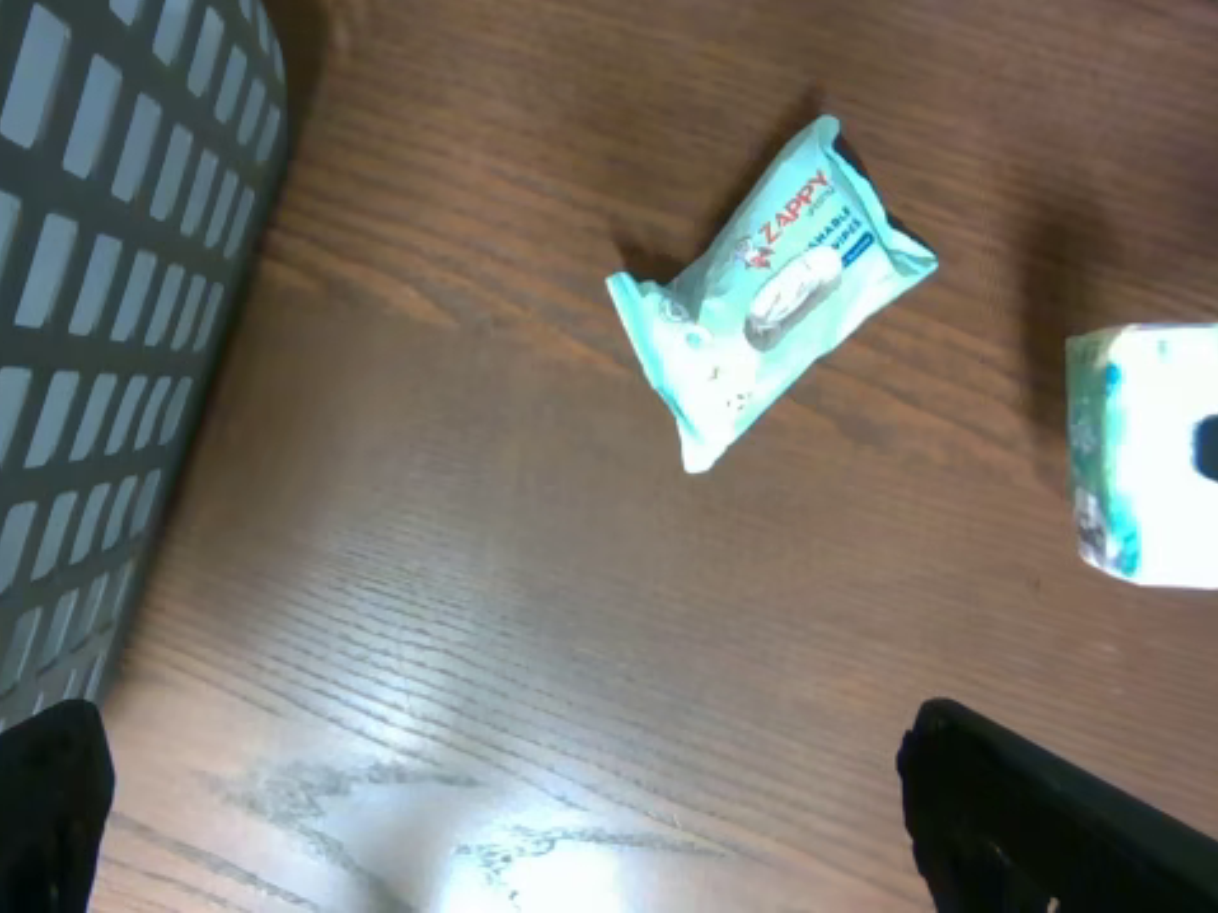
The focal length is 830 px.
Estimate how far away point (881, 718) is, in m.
0.339
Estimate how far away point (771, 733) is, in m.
0.343
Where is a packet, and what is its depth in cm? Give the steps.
Location: (814, 260)
Edge pixels: (649, 380), (880, 205)
Apparent span = sqrt((880 - 649)^2 + (380 - 205)^2) = 290 px
Physical span: about 10.4 cm
Depth = focal length * physical span / apparent span = 830 * 10.4 / 290 = 29.8 cm
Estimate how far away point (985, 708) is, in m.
0.336
